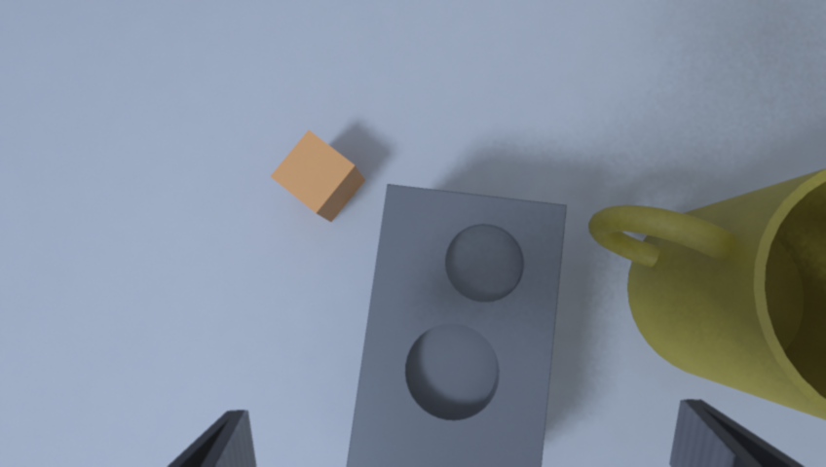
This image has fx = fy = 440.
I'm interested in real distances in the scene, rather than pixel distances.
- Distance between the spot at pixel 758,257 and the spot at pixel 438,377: 4.2 inches
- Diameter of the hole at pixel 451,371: 1.3 inches
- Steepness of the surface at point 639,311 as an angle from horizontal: 90°
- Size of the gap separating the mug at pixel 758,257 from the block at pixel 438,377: 0.6 inches
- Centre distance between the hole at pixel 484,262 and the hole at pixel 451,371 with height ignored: 1.5 inches
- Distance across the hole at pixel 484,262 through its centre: 1.1 inches
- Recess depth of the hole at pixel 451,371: 0.3 inches
